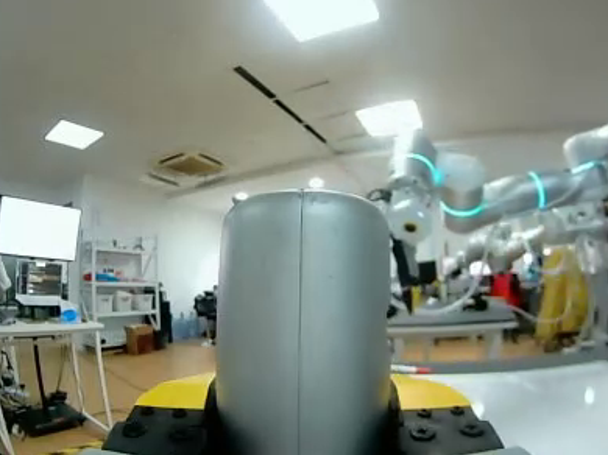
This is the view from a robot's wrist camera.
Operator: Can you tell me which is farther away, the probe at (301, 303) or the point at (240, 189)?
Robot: The point at (240, 189)
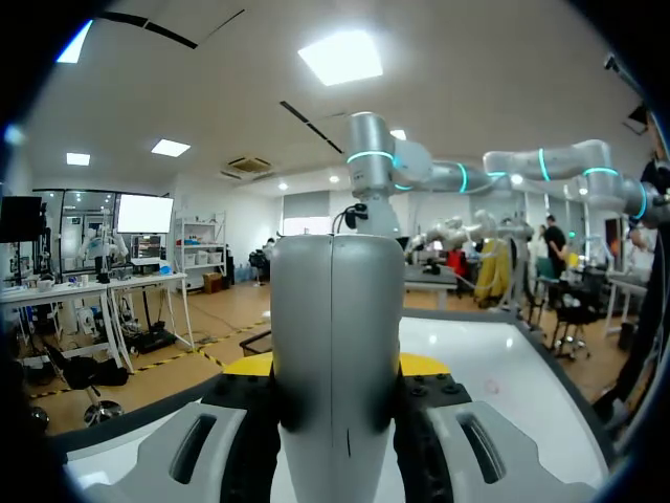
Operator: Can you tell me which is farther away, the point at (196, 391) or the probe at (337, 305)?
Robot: The point at (196, 391)
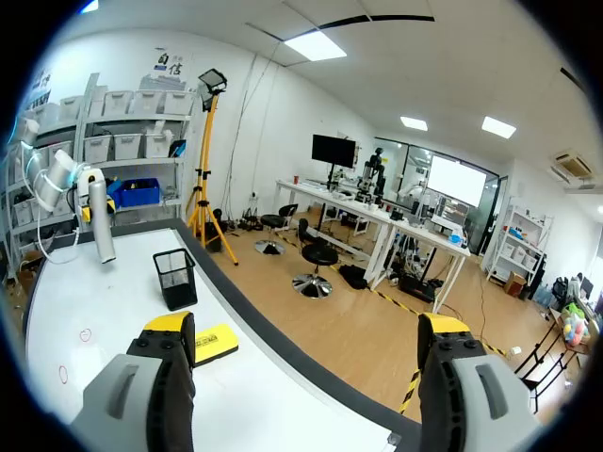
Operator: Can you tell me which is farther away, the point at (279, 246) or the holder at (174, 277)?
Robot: The point at (279, 246)
